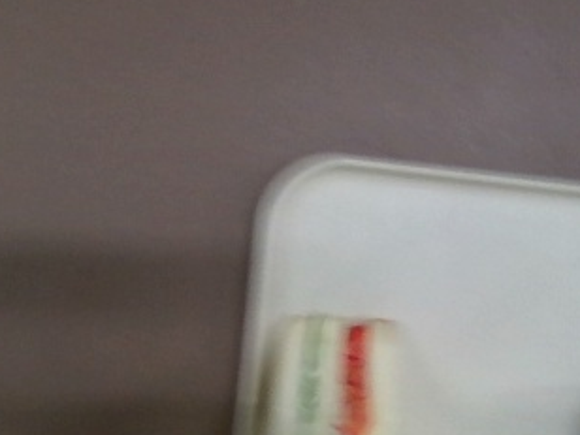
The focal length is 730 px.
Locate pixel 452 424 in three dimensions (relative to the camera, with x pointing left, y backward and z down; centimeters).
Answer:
(-7.7, -34.0, 9.8)

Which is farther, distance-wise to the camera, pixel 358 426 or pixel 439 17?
pixel 439 17

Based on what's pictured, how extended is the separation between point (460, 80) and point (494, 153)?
0.037 m

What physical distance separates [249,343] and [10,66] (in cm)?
16.5

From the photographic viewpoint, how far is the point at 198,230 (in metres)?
0.336

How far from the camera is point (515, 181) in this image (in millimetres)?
334

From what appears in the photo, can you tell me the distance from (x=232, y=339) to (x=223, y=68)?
0.124m

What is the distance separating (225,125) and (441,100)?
0.100 metres

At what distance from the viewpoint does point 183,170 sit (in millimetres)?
335

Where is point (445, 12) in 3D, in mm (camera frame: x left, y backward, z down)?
(-71, -335, -94)

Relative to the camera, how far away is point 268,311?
33.6 centimetres

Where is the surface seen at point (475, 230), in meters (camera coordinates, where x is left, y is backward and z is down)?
(-0.086, -0.337, 0.006)

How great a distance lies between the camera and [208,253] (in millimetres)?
337

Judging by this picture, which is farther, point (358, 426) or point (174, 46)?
point (174, 46)

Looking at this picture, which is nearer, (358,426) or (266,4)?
(358,426)

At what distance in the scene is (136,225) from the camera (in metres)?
0.336

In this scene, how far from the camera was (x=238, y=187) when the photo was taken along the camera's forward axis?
336 mm

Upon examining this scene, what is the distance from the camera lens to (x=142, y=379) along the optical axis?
13.32 inches

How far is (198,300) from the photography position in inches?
13.29

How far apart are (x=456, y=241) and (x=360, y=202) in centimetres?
4.8

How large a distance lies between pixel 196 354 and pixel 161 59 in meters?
0.136
